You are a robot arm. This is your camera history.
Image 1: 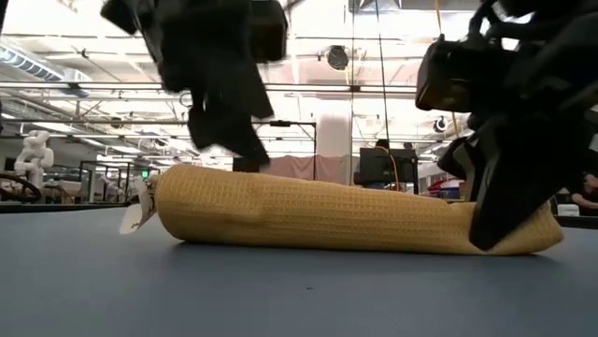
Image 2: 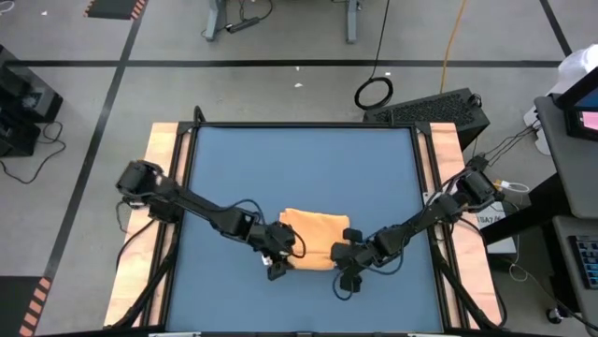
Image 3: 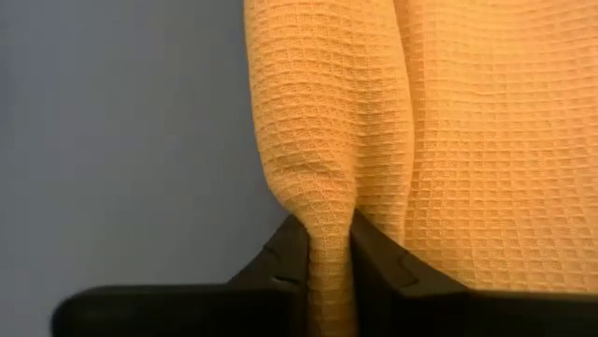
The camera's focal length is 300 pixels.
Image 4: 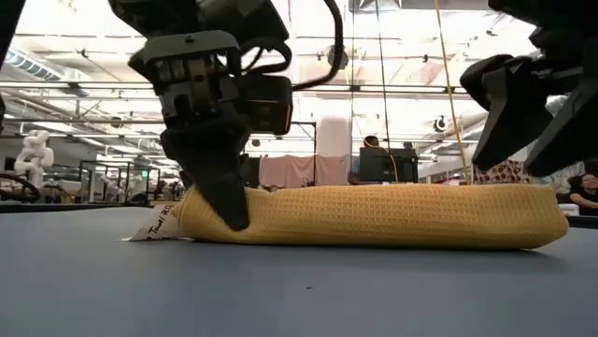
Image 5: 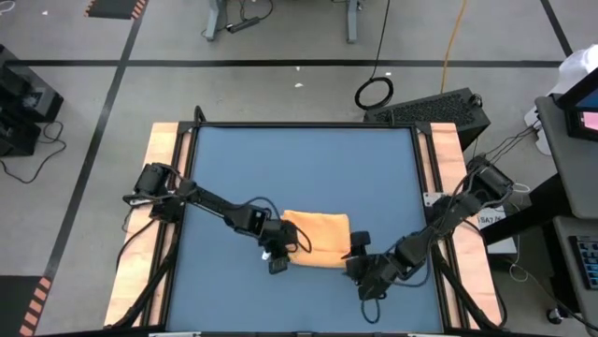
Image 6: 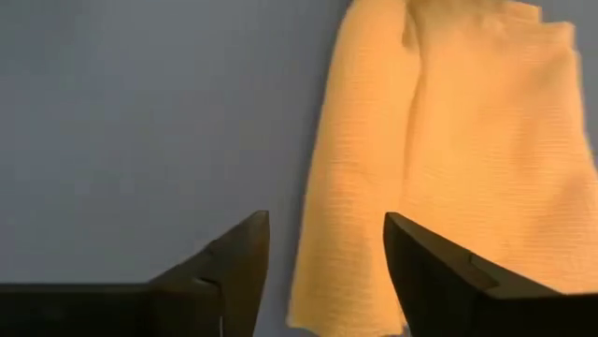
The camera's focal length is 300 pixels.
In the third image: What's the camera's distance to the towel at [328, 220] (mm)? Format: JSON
{"result_mm": 88}
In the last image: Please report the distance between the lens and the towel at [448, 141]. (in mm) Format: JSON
{"result_mm": 195}
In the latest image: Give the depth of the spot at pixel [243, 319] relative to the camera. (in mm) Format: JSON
{"result_mm": 74}
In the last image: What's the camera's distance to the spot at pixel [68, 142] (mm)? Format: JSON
{"result_mm": 158}
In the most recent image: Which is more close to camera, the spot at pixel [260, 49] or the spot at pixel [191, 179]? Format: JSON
{"result": "spot at pixel [191, 179]"}
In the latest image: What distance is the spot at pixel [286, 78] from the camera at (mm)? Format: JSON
{"result_mm": 195}
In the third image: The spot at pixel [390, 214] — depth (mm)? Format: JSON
{"result_mm": 99}
